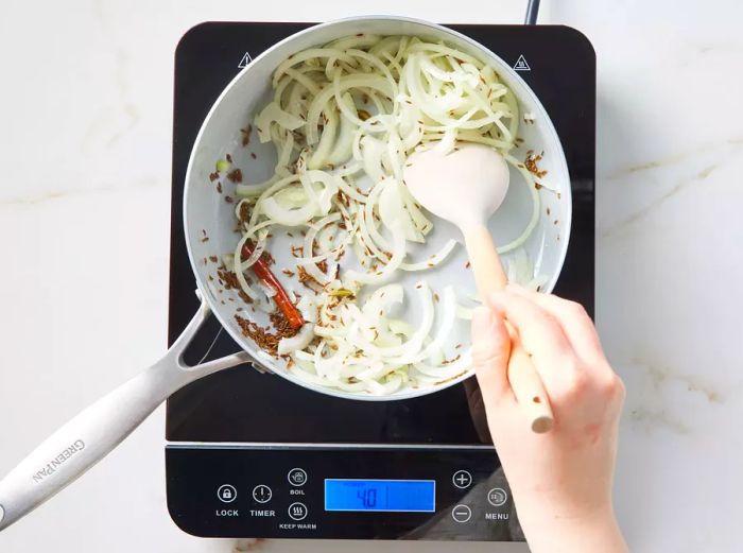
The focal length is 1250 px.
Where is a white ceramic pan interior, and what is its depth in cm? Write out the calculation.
Position in the image: (260, 170)
Endpoints: (187, 192), (569, 189)
Apparent size = sqrt((569 - 187)^2 + (192 - 189)^2) = 382 px
True size ≈ 25.6 cm
Depth = focal length * true size / apparent size = 1250 * 25.6 / 382 = 83.8 cm
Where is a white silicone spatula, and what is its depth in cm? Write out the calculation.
Position in the image: (470, 210)
Endpoints: (449, 153), (545, 431)
Apparent size = sqrt((545 - 449)^2 + (431 - 153)^2) = 294 px
True size ≈ 19.5 cm
Depth = focal length * true size / apparent size = 1250 * 19.5 / 294 = 82.9 cm
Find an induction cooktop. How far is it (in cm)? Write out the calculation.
Position in the image: (327, 438)
Endpoints: (284, 536), (471, 27)
Apparent size = sqrt((471 - 284)^2 + (536 - 27)^2) = 542 px
True size ≈ 37.3 cm
Depth = focal length * true size / apparent size = 1250 * 37.3 / 542 = 86.0 cm
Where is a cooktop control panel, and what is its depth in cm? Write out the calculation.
Position in the image: (341, 493)
Endpoints: (169, 486), (510, 499)
Apparent size = sqrt((510 - 169)^2 + (499 - 486)^2) = 341 px
True size ≈ 23.4 cm
Depth = focal length * true size / apparent size = 1250 * 23.4 / 341 = 85.8 cm
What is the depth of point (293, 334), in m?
0.849
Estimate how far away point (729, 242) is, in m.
0.893
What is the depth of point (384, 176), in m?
0.860
